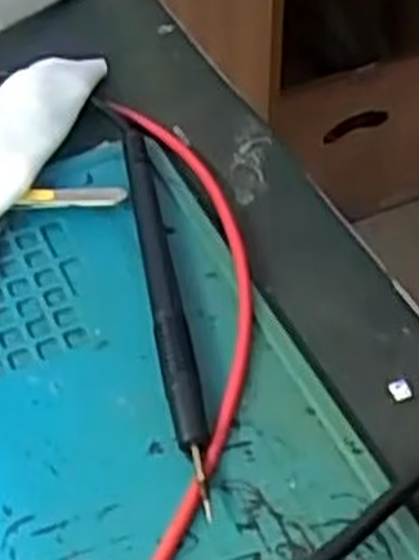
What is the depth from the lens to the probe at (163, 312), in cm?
28.7
